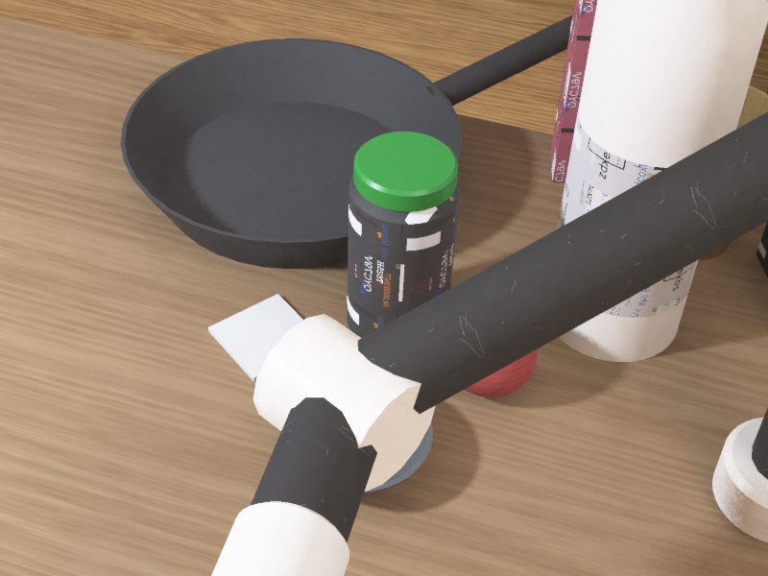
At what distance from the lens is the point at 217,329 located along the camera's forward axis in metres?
0.755

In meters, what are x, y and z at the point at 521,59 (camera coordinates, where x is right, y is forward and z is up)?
(0.105, 0.904, 0.174)

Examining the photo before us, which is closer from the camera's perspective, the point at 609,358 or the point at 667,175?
the point at 667,175

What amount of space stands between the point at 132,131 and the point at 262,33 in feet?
4.509

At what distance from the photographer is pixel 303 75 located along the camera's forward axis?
932 millimetres

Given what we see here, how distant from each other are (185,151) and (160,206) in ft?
0.394

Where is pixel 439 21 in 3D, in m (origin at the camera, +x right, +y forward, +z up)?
(0.103, 2.220, 0.497)

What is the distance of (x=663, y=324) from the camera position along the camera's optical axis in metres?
0.738

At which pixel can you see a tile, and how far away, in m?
(255, 332), 0.755 m

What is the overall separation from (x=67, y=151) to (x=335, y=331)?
1.511 feet

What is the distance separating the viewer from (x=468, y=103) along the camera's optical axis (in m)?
2.033

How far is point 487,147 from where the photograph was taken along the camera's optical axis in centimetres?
90.9

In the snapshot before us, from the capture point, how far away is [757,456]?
64.7cm

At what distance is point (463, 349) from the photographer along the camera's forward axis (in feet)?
1.583

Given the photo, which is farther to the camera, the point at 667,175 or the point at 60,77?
the point at 60,77

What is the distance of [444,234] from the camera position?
27.03 inches

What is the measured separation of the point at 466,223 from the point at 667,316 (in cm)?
17.3

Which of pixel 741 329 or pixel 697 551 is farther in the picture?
pixel 741 329
